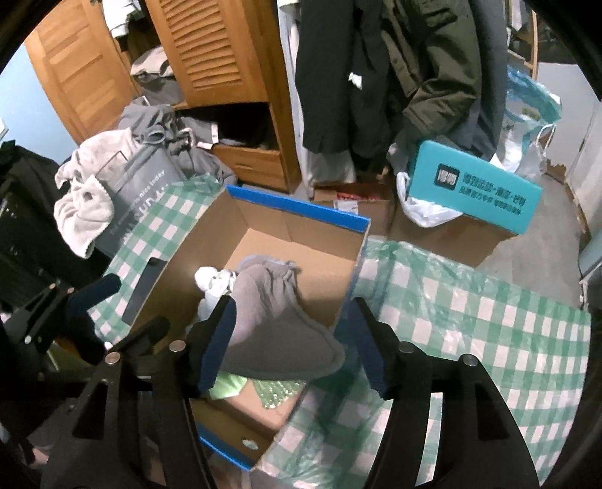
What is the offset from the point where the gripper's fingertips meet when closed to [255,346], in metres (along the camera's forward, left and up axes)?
(0.037, 0.029, -0.044)

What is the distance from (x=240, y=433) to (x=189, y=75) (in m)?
0.978

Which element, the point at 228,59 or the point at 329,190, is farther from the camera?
the point at 329,190

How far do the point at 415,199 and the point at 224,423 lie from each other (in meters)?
0.550

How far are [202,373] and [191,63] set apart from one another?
883mm

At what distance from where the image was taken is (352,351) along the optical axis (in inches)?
11.01

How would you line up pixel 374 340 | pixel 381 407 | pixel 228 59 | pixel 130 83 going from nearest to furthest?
pixel 374 340, pixel 381 407, pixel 228 59, pixel 130 83

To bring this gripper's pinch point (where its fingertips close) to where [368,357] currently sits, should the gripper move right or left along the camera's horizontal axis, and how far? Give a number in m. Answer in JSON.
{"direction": "right", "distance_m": 0.030}

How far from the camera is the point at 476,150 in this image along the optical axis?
14.26 inches

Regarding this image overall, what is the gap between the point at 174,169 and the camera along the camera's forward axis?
0.594 m

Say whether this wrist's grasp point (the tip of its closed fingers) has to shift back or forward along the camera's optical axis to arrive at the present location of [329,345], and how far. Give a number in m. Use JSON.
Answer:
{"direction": "forward", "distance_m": 0.049}

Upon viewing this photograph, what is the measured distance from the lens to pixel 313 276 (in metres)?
0.360

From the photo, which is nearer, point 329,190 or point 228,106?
point 329,190

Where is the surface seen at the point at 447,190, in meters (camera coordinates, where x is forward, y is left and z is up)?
(0.415, -0.340, 0.115)

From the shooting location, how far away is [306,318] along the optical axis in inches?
9.03

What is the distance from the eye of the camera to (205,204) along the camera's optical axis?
493mm

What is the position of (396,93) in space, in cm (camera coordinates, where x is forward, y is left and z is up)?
(43.9, -25.6, 36.6)

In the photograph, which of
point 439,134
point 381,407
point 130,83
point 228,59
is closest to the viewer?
point 381,407

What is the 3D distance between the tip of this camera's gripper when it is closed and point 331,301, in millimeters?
217

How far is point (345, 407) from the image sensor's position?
0.781 feet

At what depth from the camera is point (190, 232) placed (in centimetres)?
31.0

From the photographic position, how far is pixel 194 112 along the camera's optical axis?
0.871 m

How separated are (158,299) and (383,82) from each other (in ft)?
1.912

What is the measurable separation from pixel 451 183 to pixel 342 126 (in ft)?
0.943

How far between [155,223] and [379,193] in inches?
25.86

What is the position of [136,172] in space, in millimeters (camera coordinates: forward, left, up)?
(493, 409, 185)

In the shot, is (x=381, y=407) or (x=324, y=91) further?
(x=324, y=91)
